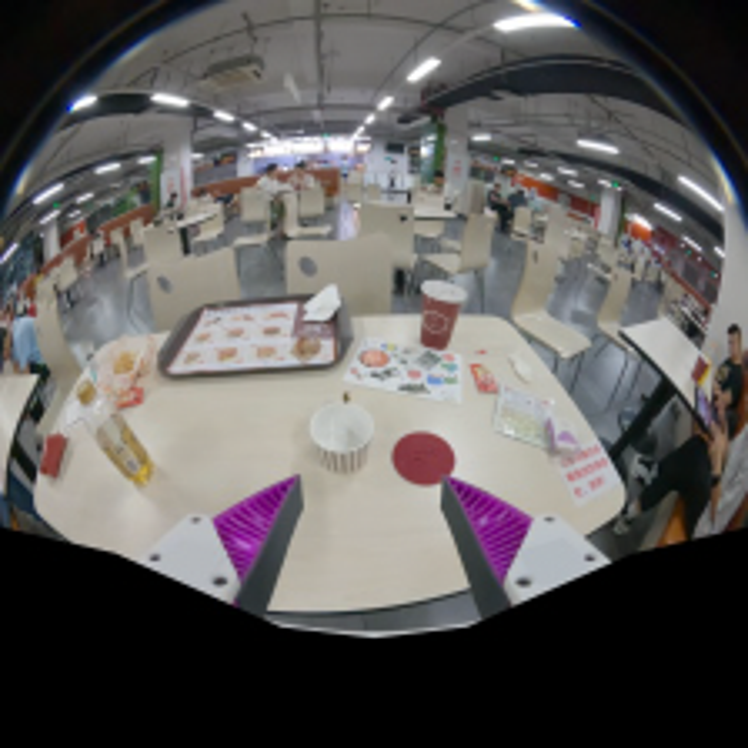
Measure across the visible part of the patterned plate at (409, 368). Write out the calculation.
True size ≈ 21.0 cm
Opposite edges: (351, 362), (459, 379)
Size in pixels = sqrt((459 - 351)^2 + (379 - 362)^2) = 109 px
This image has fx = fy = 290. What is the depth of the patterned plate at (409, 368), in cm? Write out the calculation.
Distance = focal length * true size / size in pixels = 290 * 21.0 / 109 = 55.9 cm
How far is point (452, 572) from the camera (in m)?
0.267
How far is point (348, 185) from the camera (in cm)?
471.8
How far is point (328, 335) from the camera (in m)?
0.612
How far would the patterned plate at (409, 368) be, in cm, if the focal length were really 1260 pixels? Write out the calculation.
Distance = focal length * true size / size in pixels = 1260 * 21.0 / 109 = 242.8 cm
